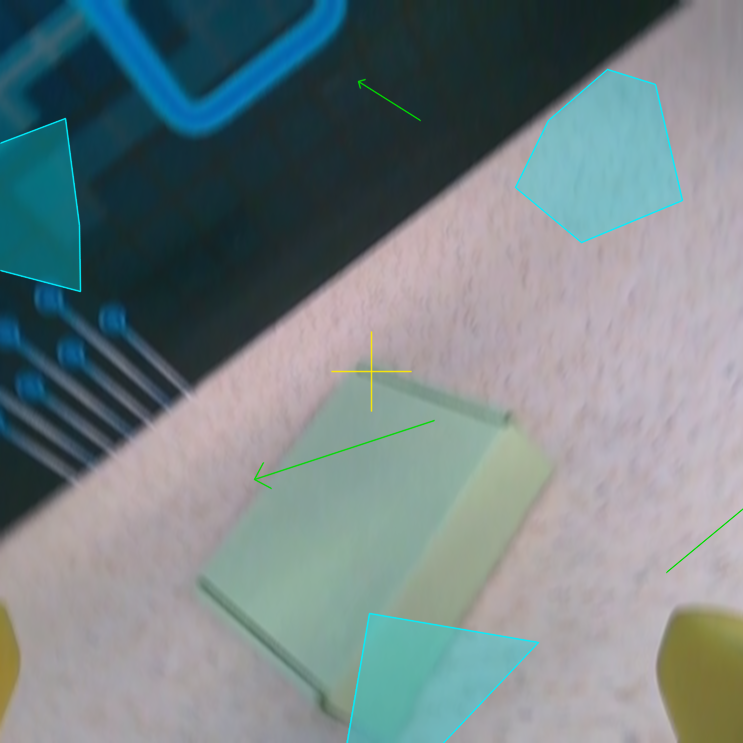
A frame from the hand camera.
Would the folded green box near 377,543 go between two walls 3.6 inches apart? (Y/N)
N
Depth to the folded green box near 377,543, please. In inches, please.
11.5 inches
